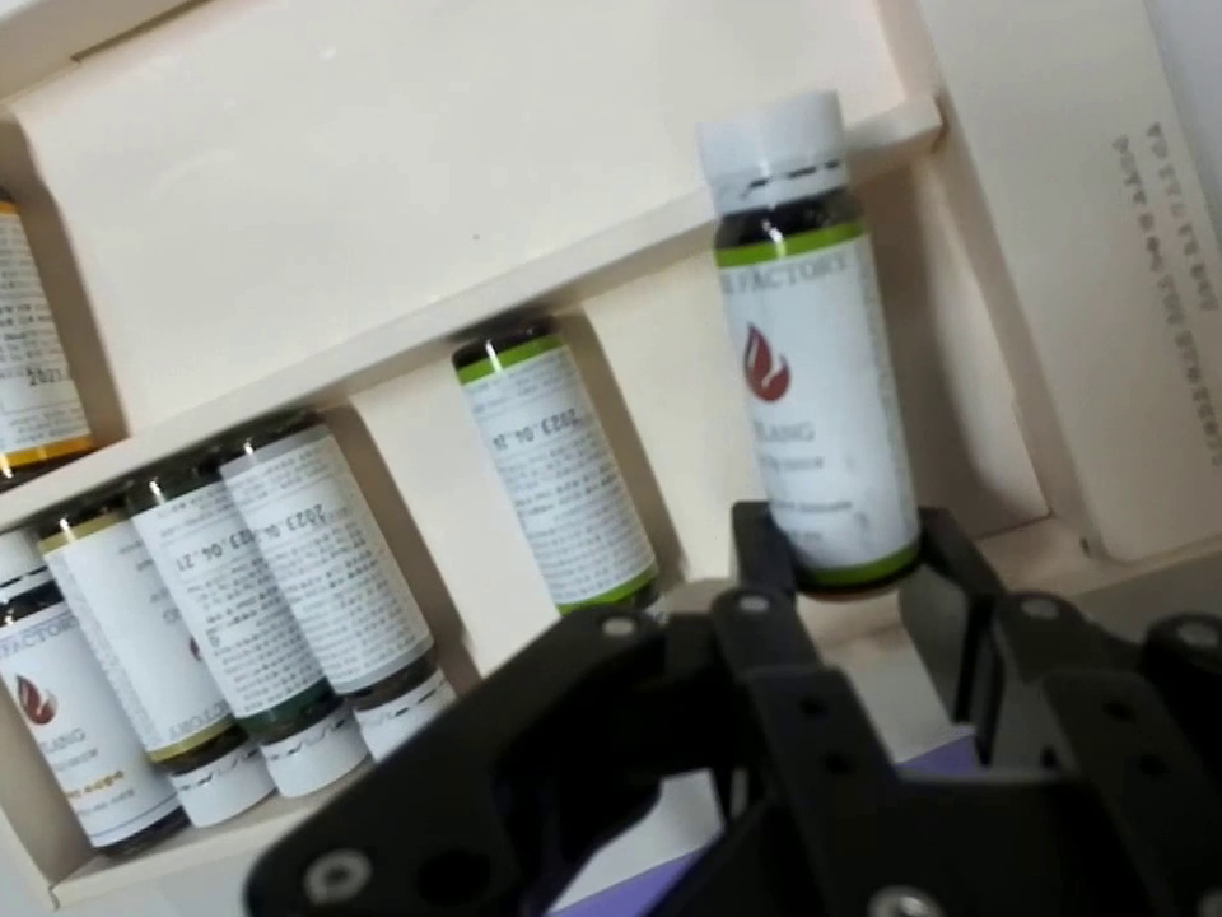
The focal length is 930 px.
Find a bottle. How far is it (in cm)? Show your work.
Position in the image: (789, 246)
Endpoints: (765, 107), (859, 590)
Size in the image = √((859 − 765)² + (590 − 107)²) = 492 px
Actual size ≈ 7.7 cm
Distance from the camera = focal length × actual size / size in the image = 930 × 7.7 / 492 = 14.6 cm
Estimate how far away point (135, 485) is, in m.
0.21
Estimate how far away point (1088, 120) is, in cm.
16.3
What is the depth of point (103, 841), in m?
0.22
